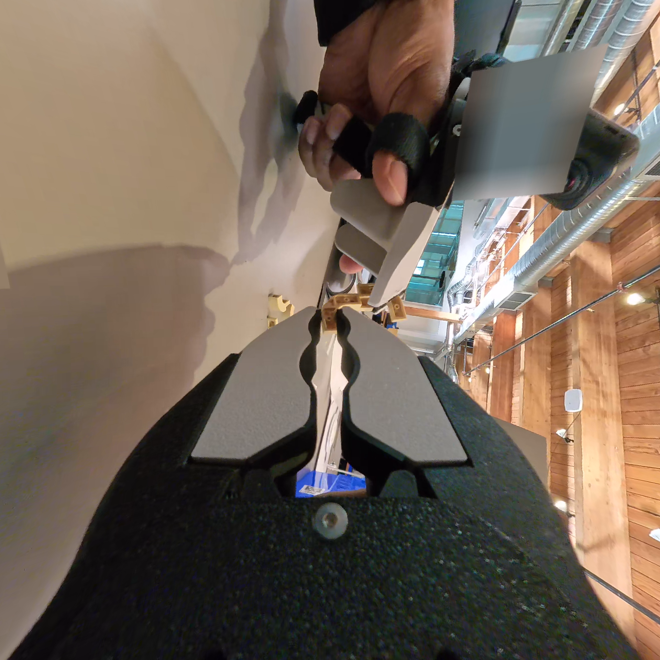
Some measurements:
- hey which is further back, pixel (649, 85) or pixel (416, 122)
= pixel (649, 85)
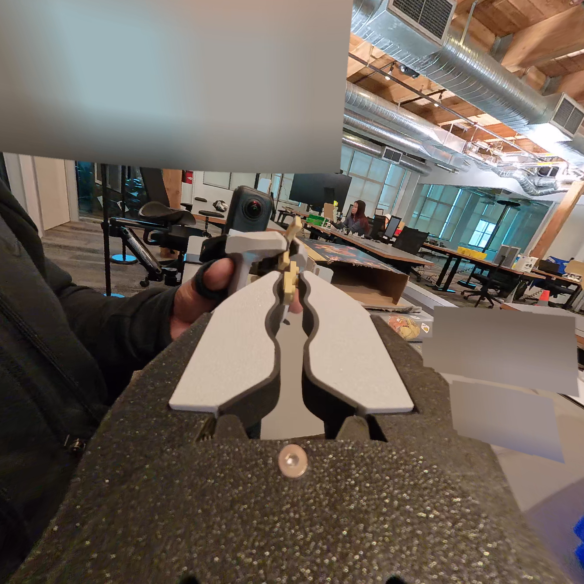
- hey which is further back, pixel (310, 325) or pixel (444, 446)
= pixel (310, 325)
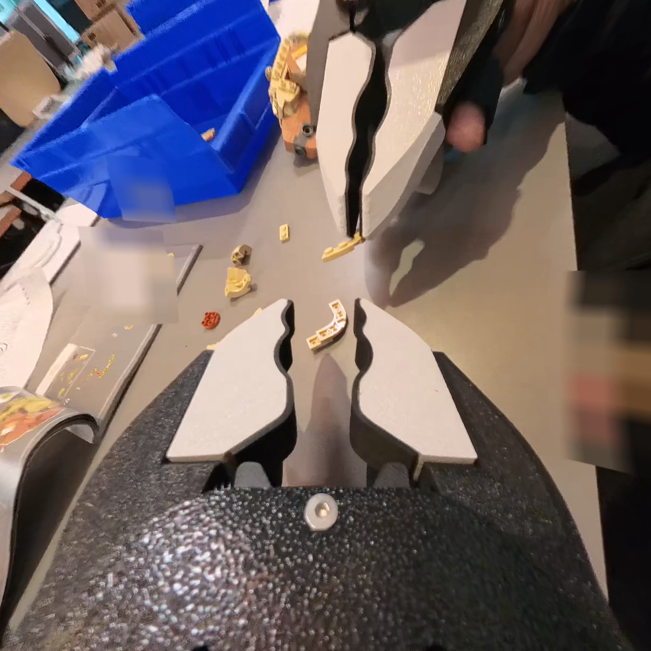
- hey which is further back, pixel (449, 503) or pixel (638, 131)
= pixel (638, 131)
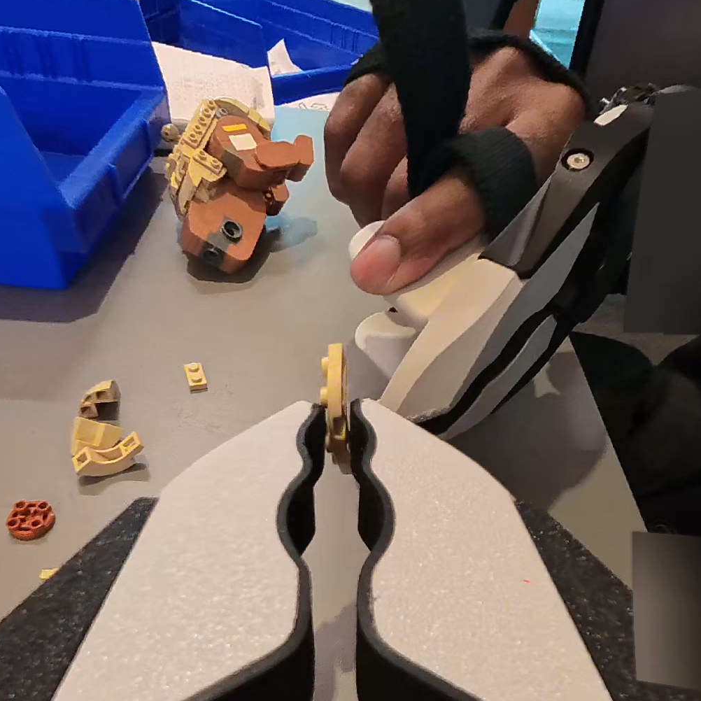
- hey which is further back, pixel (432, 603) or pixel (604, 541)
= pixel (604, 541)
